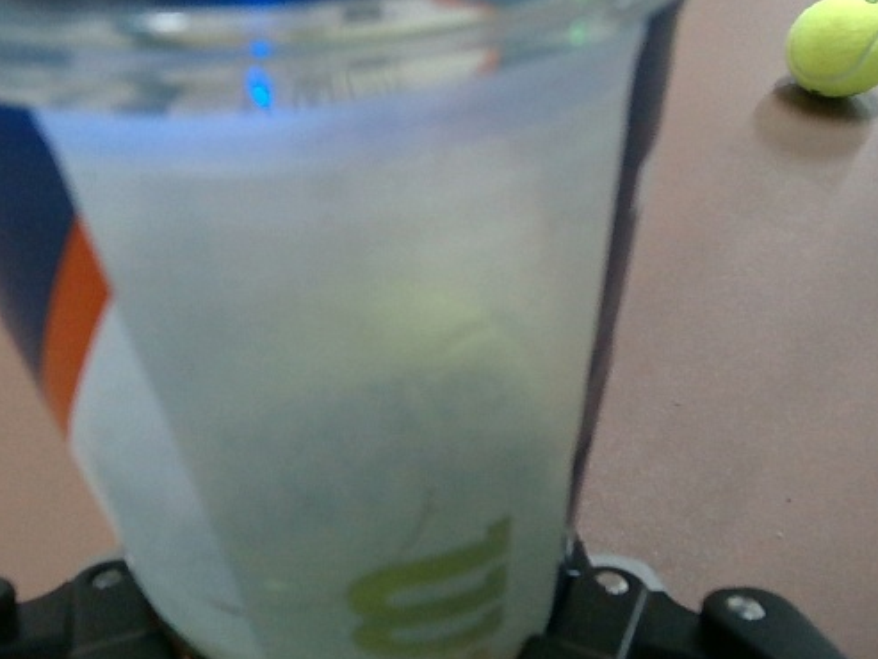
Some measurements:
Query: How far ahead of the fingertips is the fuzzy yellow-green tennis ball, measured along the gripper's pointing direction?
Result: Approx. 11.3 inches.
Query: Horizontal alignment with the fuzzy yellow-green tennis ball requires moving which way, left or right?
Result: Right.
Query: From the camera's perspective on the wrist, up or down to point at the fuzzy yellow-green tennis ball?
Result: Up.
